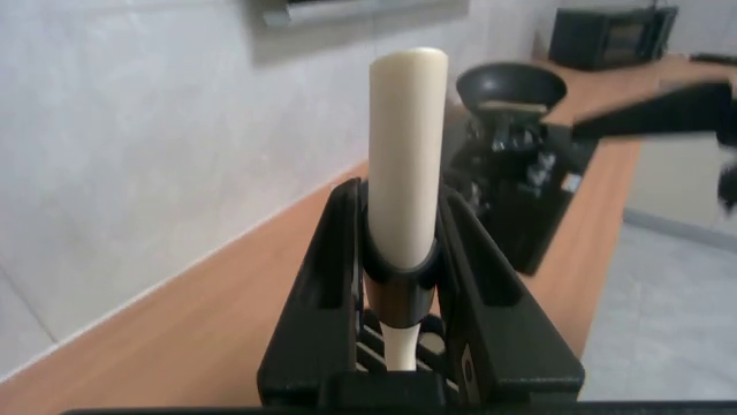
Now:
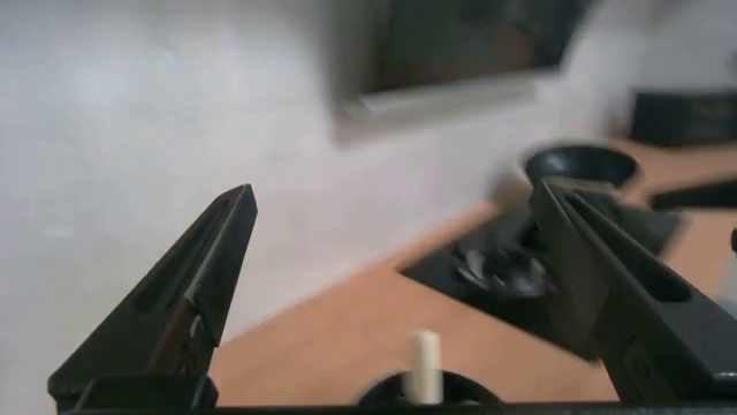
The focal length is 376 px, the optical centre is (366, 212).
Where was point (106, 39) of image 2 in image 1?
out of view
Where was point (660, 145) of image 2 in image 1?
[579, 67]
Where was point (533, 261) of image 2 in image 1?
[473, 184]
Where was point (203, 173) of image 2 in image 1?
[78, 94]
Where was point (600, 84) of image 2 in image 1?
[529, 0]
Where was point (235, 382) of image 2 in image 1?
[160, 340]
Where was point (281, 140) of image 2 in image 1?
[182, 51]
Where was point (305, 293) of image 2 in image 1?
[233, 234]
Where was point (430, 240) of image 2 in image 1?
[364, 168]
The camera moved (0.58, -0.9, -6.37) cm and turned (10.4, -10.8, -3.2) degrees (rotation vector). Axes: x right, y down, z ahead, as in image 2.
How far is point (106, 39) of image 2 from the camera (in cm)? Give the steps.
Same point in image 1: out of view, so can't triangulate
Depth ≈ 46.9 cm
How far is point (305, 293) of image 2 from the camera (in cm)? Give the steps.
Same point in image 1: (233, 234)
Lens distortion: small
With the camera's turn undone = (233, 234) rotated by (-10.4, 10.8, 3.2) degrees = (304, 296)
Disparity in y = 296 − 293 = 3 px, too small to triangulate
Depth ≈ 80.3 cm
